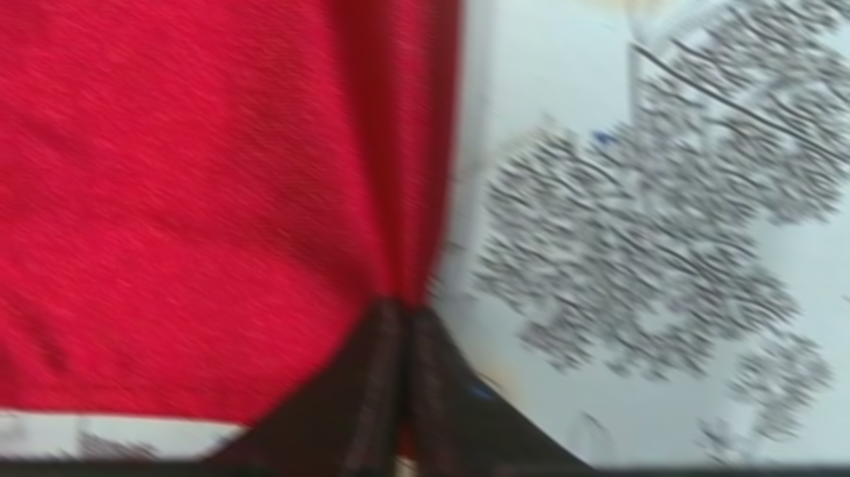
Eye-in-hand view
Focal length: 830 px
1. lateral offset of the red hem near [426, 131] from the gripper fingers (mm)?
That's 4 millimetres to the right.
